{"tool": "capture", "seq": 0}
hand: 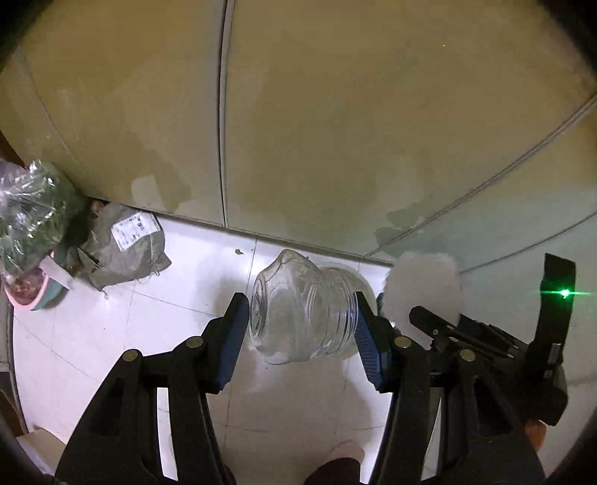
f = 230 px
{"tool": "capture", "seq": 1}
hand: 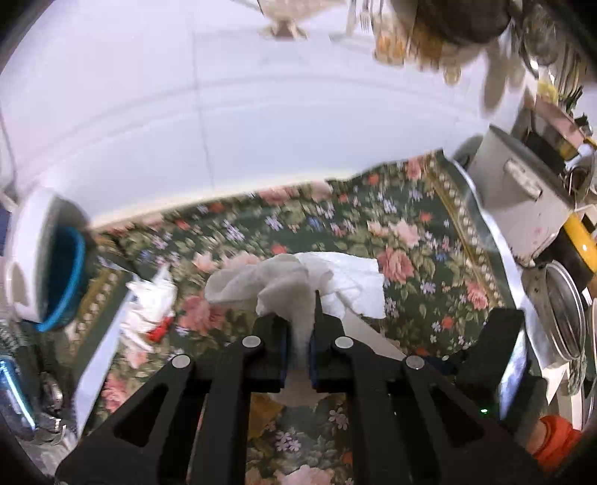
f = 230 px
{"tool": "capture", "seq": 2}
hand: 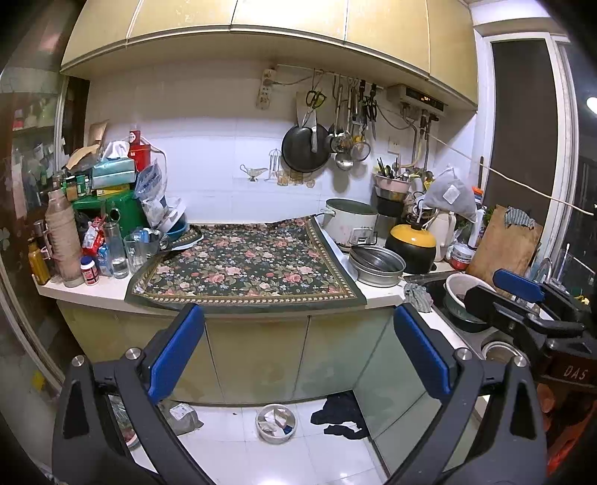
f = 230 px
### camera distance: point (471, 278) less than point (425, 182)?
yes

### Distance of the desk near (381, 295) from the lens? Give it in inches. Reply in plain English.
About 27.8 in from the camera.

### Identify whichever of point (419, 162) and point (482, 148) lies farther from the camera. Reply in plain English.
That would be point (419, 162).

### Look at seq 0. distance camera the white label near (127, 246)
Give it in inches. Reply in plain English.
I'd say 15.1 in.

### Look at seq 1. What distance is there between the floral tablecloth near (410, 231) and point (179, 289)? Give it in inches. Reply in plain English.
It comes to 13.5 in.

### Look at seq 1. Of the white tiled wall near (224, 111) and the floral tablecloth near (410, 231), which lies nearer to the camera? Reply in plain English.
Closer: the white tiled wall

